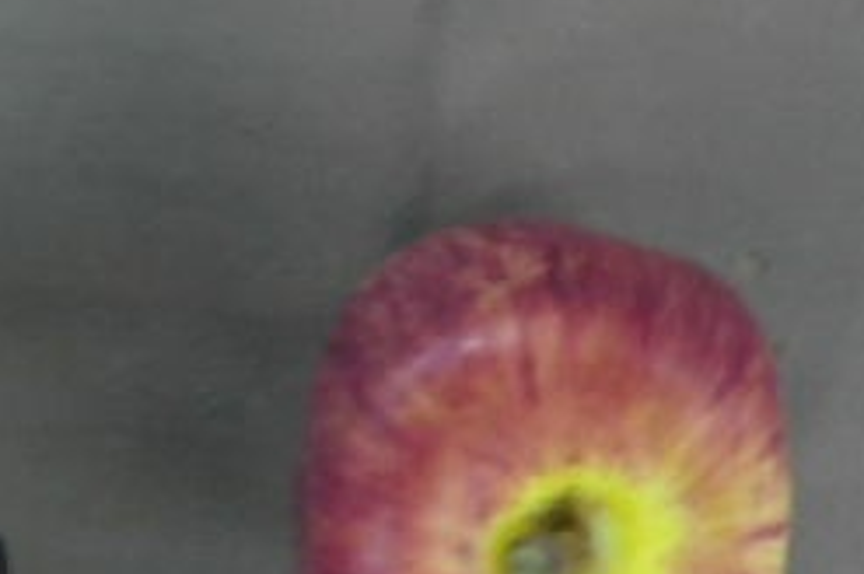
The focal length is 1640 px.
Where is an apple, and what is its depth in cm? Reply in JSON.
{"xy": [543, 491], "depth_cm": 18.3}
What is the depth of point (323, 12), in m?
0.234
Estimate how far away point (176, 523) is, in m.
0.241
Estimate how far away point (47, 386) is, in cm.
23.9
